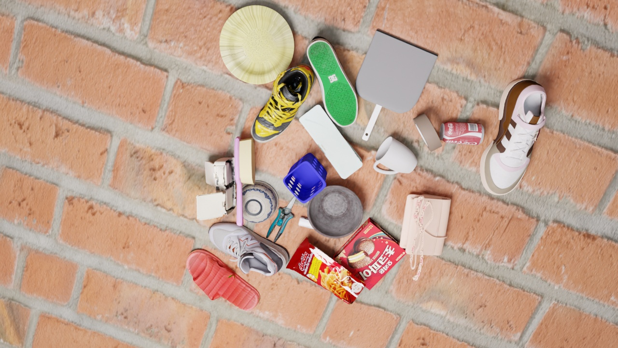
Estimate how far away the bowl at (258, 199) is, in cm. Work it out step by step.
Edges: (258, 180), (258, 223)
True size ≈ 11.4 cm
Size in pixels = 223 − 180 = 43 px
Focal length ≈ 440 px
Distance from the camera = focal length × true size ÷ size in pixels = 440 × 11.4 ÷ 43 = 116.7 cm
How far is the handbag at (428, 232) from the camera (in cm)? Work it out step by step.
Edges: (427, 194), (416, 280)
True size ≈ 21.7 cm
Size in pixels = √((427 − 416)² + (280 − 194)²) = 87 px
Distance from the camera = focal length × true size ÷ size in pixels = 440 × 21.7 ÷ 87 = 109.7 cm
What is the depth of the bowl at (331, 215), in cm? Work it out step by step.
Edges: (307, 211), (363, 211)
True size ≈ 14.9 cm
Size in pixels = 363 − 307 = 56 px
Distance from the camera = focal length × true size ÷ size in pixels = 440 × 14.9 ÷ 56 = 117.1 cm
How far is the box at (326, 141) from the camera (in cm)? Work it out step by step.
Edges: (307, 111), (354, 173)
True size ≈ 19.9 cm
Size in pixels = √((354 − 307)² + (173 − 111)²) = 78 px
Distance from the camera = focal length × true size ÷ size in pixels = 440 × 19.9 ÷ 78 = 112.3 cm
